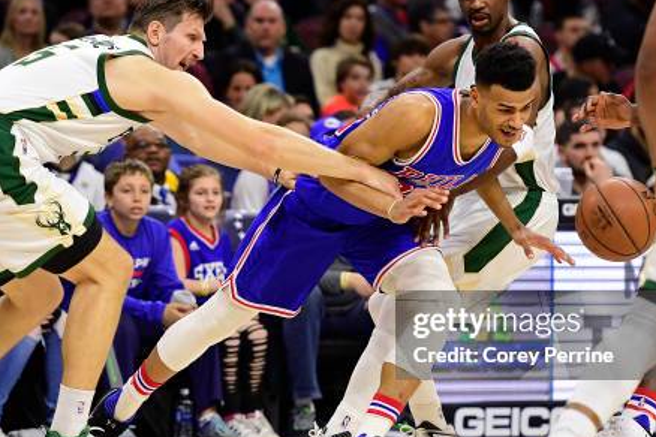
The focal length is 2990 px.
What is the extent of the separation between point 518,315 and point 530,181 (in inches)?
127

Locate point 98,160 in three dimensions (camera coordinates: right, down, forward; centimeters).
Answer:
(-138, -35, 1795)

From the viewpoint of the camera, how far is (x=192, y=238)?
639 inches

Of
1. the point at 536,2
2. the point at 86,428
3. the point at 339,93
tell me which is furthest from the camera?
the point at 536,2

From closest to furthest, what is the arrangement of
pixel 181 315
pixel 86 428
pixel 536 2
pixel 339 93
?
pixel 86 428 < pixel 181 315 < pixel 339 93 < pixel 536 2

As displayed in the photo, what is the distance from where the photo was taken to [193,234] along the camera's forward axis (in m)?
16.2

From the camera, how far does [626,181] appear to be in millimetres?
11468

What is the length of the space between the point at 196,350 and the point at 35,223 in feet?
4.68

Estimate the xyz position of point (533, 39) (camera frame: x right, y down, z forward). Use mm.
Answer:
(864, -751, 12555)

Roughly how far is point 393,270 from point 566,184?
5.45 meters

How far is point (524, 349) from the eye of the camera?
1661 centimetres

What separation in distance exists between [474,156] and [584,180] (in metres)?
6.70

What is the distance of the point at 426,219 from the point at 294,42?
38.8 feet

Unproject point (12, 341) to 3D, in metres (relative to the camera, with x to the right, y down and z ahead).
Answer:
(-1.24, 0.48, 11.72)

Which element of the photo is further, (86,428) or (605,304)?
(605,304)

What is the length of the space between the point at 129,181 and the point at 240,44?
6.90 metres

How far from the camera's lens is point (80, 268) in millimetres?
11229

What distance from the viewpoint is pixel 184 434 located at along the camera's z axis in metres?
15.8

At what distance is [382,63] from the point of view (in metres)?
24.2

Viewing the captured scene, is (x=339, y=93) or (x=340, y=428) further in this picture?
(x=339, y=93)

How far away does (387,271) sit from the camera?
11688 mm

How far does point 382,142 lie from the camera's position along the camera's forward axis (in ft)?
36.3

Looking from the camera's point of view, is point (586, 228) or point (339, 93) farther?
point (339, 93)
